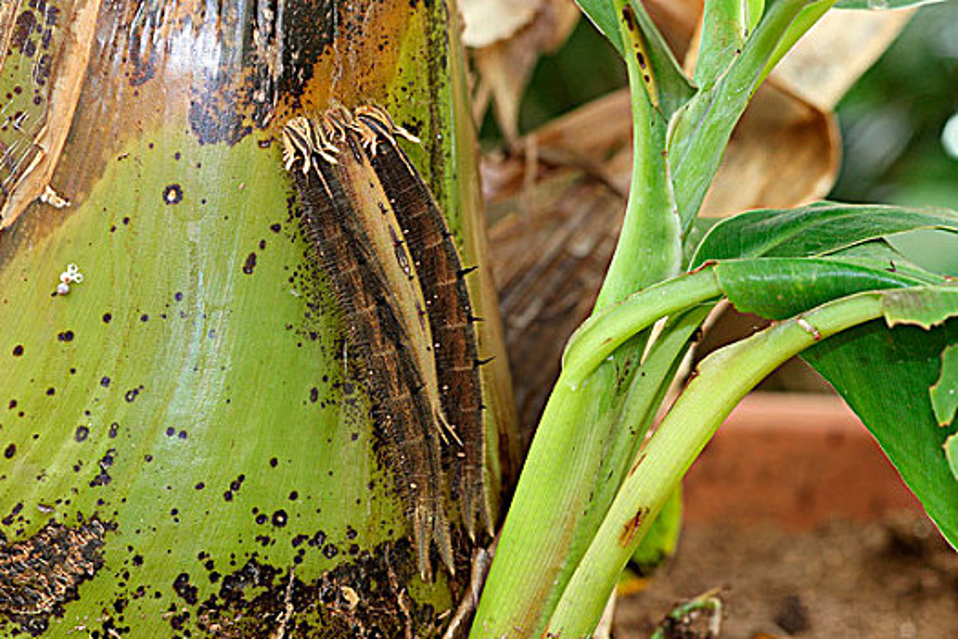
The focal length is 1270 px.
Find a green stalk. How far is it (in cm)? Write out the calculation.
Position in the image: (632, 322)
Edge pixels: (562, 364), (714, 271)
Size in the image = √((714 − 562)² + (364 − 271)²) = 178 px
Real size ≈ 4.7 cm
Depth = focal length × real size ÷ size in the image = 1270 × 4.7 ÷ 178 = 33.5 cm
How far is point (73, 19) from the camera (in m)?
0.346
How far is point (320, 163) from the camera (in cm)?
34.3
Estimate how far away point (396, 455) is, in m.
0.357
